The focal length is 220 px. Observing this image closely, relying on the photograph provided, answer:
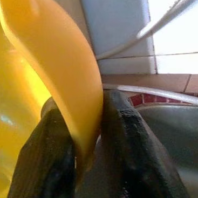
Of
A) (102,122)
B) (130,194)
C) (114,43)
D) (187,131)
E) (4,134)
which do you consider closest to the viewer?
(130,194)

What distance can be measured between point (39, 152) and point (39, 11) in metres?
0.041

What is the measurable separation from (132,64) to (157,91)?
9.8 cm

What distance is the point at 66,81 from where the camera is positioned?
0.062 metres

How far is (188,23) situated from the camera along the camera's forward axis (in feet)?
1.147

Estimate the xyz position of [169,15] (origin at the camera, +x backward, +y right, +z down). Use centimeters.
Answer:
(-35.5, 11.1, -13.3)

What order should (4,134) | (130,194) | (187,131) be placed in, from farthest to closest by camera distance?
1. (187,131)
2. (4,134)
3. (130,194)

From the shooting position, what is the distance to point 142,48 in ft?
1.329

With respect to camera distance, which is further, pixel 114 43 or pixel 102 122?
pixel 114 43

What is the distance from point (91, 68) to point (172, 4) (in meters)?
0.320

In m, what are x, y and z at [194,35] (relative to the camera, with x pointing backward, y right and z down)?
(-0.356, 0.149, -0.100)

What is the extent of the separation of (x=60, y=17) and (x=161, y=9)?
0.329 m

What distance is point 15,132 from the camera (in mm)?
149

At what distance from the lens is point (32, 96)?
0.138 meters

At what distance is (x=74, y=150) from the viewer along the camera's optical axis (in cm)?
6.6

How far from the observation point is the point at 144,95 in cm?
36.2

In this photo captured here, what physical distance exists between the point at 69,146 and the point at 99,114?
0.066 ft

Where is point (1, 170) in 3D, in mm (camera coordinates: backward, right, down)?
(-150, -70, 52)

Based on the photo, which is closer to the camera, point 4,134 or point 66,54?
point 66,54

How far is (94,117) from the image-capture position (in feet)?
0.246

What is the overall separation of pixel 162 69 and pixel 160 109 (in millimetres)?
93

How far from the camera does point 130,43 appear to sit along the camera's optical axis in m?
0.406

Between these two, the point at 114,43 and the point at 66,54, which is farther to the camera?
the point at 114,43
